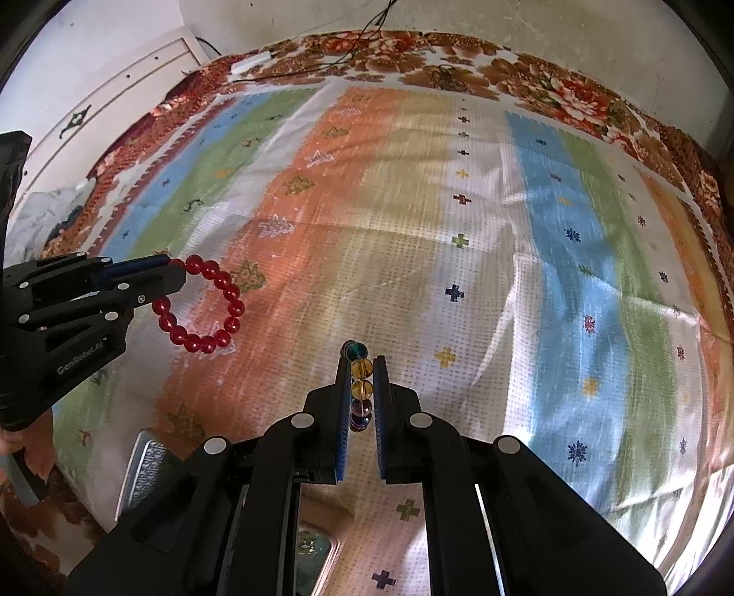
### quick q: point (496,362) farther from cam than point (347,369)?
yes

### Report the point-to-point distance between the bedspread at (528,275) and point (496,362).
Approximately 9.0 cm.

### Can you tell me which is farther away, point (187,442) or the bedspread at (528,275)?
Probably the bedspread at (528,275).

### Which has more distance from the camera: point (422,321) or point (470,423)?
Point (422,321) is further.

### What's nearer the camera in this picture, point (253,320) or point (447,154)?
point (253,320)

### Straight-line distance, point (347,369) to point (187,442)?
My estimate is 18.2 cm.

